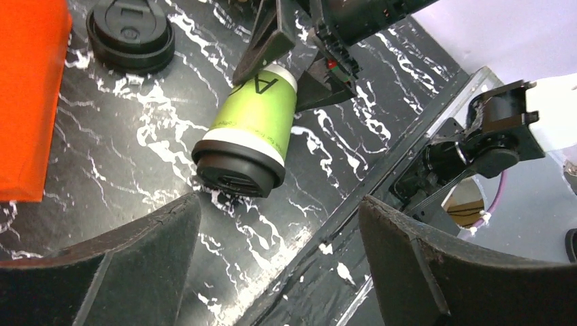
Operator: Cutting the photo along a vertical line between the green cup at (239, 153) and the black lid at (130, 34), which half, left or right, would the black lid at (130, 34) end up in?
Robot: left
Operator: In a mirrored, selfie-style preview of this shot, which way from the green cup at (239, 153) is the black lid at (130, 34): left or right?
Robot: right
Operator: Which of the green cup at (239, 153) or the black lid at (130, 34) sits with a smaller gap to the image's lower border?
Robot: the green cup
